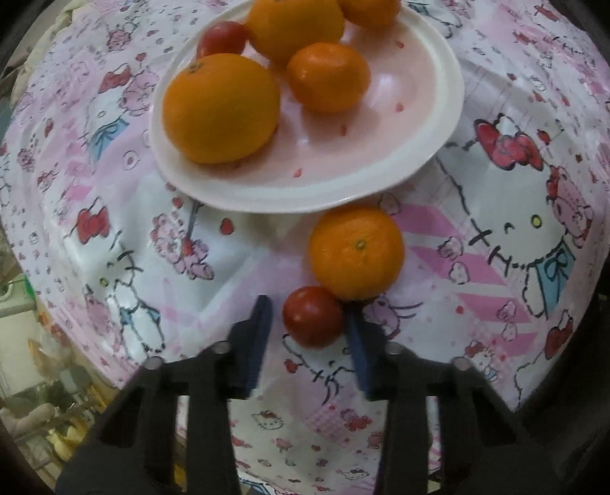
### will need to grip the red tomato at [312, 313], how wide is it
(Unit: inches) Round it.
About 1 inch.

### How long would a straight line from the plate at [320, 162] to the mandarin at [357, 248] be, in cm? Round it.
About 5 centimeters.

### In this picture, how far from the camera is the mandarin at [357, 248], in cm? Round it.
About 9 centimeters.

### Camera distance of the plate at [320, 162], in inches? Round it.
About 5 inches.

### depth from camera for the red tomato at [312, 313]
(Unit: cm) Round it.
About 10 centimeters.

